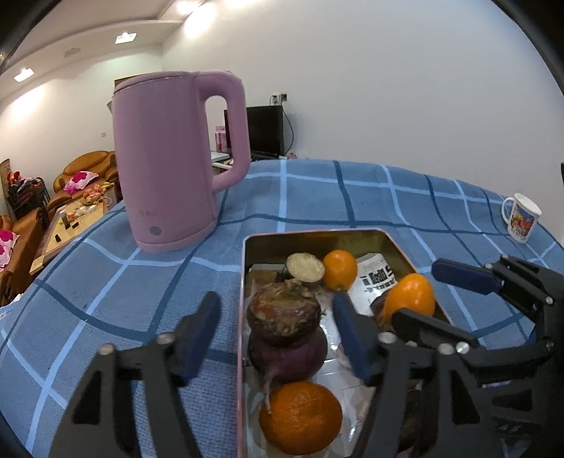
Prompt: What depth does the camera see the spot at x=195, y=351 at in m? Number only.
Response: 0.075

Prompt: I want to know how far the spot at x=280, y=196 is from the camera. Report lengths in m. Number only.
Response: 0.349

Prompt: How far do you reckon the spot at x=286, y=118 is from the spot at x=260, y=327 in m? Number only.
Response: 1.900

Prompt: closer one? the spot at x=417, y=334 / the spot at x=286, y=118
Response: spot at x=417, y=334

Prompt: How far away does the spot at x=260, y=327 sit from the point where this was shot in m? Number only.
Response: 0.102

